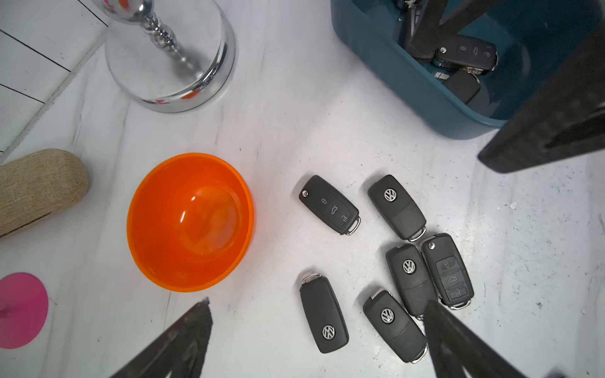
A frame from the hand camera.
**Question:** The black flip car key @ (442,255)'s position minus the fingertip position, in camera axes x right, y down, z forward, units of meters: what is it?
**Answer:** [0.128, 0.010, 0.112]

